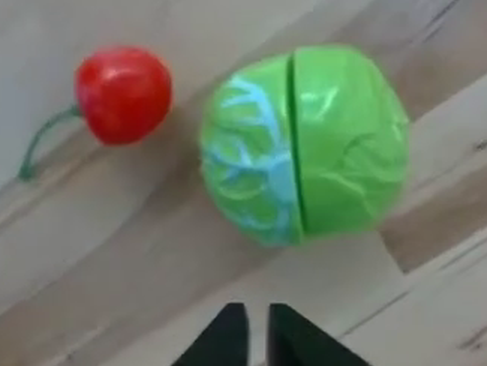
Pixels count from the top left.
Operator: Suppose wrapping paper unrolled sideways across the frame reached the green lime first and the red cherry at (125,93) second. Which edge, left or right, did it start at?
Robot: right
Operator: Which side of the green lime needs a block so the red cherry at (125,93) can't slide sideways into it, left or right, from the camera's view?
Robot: left
